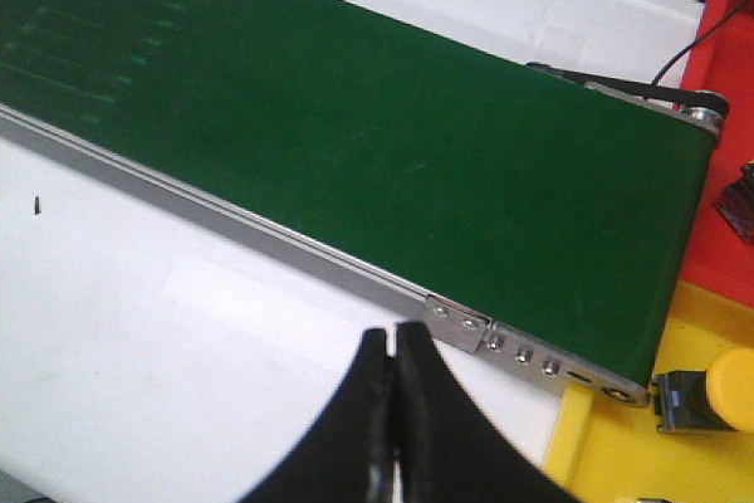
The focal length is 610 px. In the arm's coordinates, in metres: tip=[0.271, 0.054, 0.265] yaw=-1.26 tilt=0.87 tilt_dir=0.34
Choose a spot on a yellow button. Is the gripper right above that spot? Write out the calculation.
Yellow button: pixel (749, 390)
Spot straight below the gripper: (419, 488)
Error right in the image ≈ 0.149 m
Error up in the image ≈ 0.030 m
Image right, in the arm's axes = (cos(yaw), sin(yaw)) = (cos(-1.26), sin(-1.26)) = (0.306, -0.952)
Image up, in the arm's axes = (-sin(yaw), cos(yaw)) = (0.952, 0.306)
Move = error right * image right + error up * image up = 0.149 * (0.306, -0.952) + 0.030 * (0.952, 0.306) = (0.074, -0.133) m
Goal = tip + move = (0.271, 0.054) + (0.074, -0.133) = (0.345, -0.079) m
Distance to move = sqrt(0.074^2 + (-0.133)^2) = 0.152 m
Lined up (within 0.02 m)? 0.152 >= 0.02, so no
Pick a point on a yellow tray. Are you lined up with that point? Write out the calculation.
Yellow tray: pixel (610, 455)
Spot straight below the gripper: (419, 488)
Error right in the image ≈ 0.104 m
Error up in the image ≈ 0.014 m
Image right, in the arm's axes = (cos(yaw), sin(yaw)) = (cos(-1.26), sin(-1.26)) = (0.306, -0.952)
Image up, in the arm's axes = (-sin(yaw), cos(yaw)) = (0.952, 0.306)
Move = error right * image right + error up * image up = 0.104 * (0.306, -0.952) + 0.014 * (0.952, 0.306) = (0.045, -0.095) m
Goal = tip + move = (0.271, 0.054) + (0.045, -0.095) = (0.316, -0.041) m
Distance to move = sqrt(0.045^2 + (-0.095)^2) = 0.105 m
Lined up (within 0.02 m)? 0.105 >= 0.02, so no
